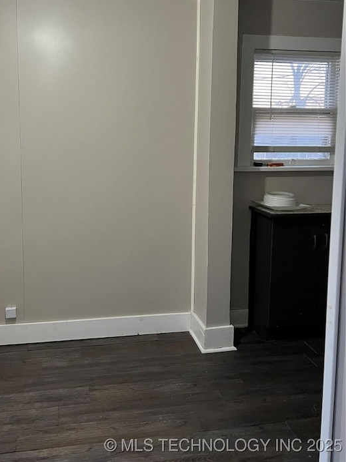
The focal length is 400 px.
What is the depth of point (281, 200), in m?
2.906
